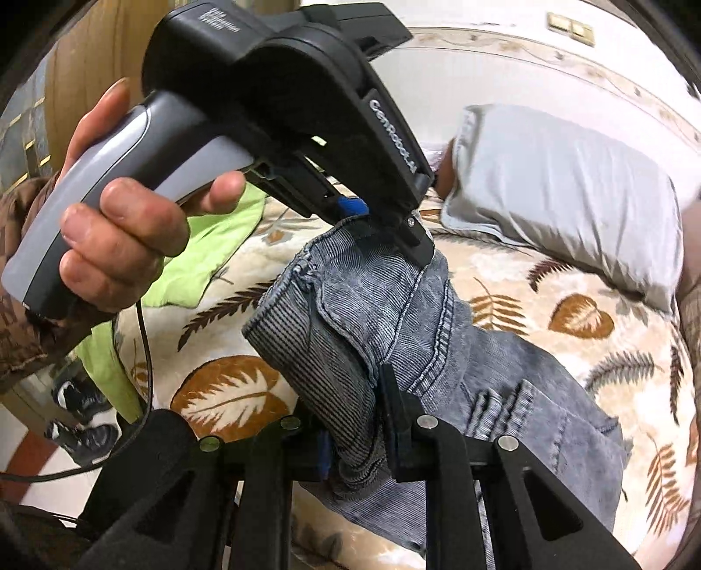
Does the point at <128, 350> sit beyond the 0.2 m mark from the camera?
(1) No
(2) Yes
2
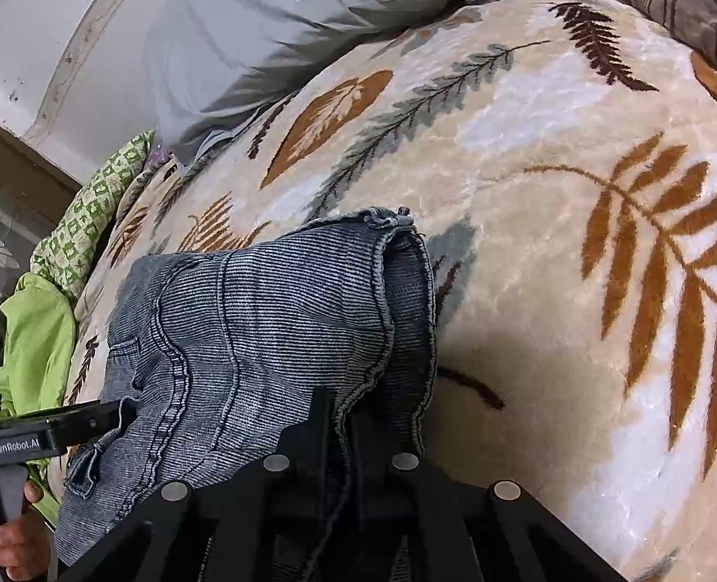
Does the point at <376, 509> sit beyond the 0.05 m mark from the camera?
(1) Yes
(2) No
1
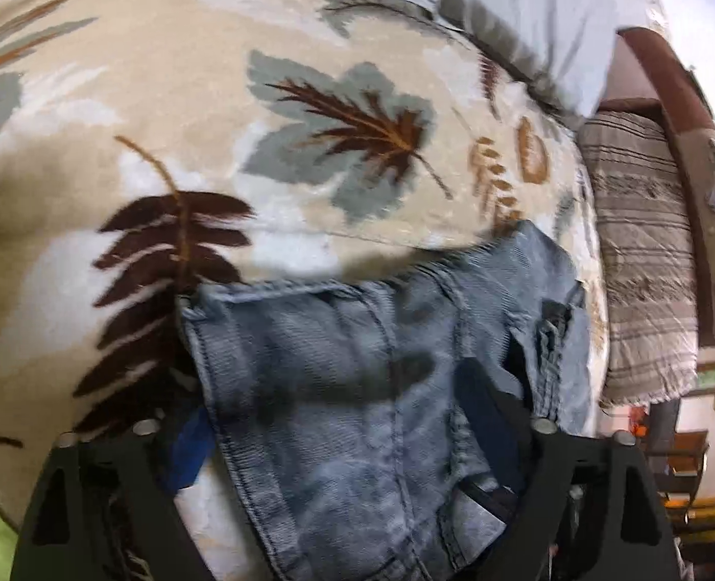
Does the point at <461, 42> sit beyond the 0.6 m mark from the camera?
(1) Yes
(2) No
2
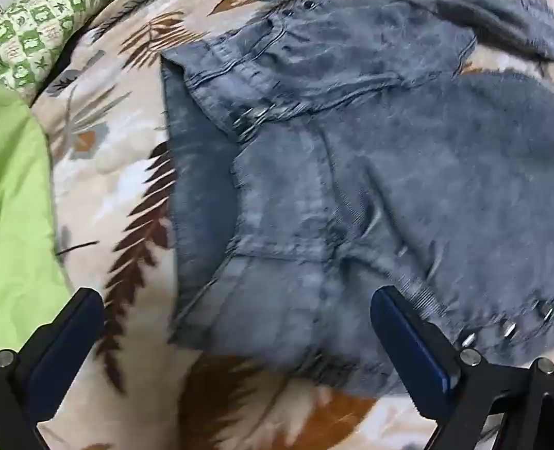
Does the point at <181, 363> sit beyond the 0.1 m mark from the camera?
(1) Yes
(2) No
1
